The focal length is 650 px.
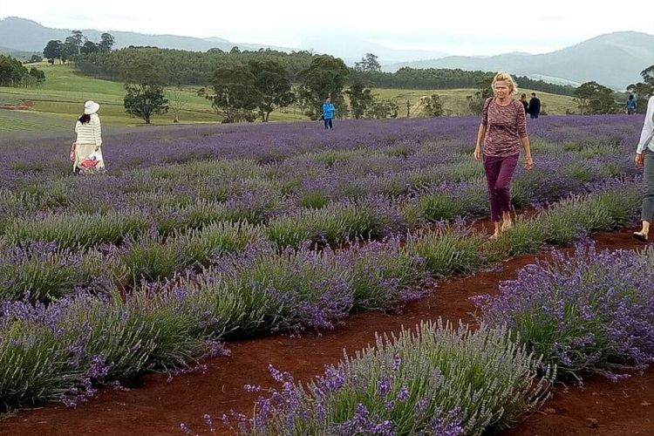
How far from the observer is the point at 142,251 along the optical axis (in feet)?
16.6

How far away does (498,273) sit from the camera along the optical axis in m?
5.34

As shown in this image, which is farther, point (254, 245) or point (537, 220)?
point (537, 220)

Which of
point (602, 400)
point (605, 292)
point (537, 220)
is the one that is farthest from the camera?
point (537, 220)

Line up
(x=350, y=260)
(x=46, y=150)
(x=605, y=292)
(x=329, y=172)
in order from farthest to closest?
1. (x=46, y=150)
2. (x=329, y=172)
3. (x=350, y=260)
4. (x=605, y=292)

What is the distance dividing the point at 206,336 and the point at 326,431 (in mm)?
1617

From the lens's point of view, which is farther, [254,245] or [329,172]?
[329,172]

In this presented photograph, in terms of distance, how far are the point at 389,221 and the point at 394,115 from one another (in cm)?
5731

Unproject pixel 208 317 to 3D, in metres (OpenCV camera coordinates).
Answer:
(-0.67, 0.56, 3.67)

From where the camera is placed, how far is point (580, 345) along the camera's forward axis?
3197 mm

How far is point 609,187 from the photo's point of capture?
8.32 m

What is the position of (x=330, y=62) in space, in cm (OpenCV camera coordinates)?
(30, -1517, 6319)

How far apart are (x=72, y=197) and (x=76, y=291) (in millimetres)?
4191

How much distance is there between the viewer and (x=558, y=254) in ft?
14.1

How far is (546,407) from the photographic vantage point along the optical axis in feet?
9.49

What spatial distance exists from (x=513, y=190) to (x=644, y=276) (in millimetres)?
5164

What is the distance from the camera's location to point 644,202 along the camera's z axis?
21.9 feet

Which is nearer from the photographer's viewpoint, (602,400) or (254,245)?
(602,400)

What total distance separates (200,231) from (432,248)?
2297 millimetres

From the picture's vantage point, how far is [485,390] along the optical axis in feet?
8.32

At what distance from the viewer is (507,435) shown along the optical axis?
8.59 feet

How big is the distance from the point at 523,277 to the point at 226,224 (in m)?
2.92

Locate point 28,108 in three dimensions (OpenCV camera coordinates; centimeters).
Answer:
(-2247, -823, 4878)
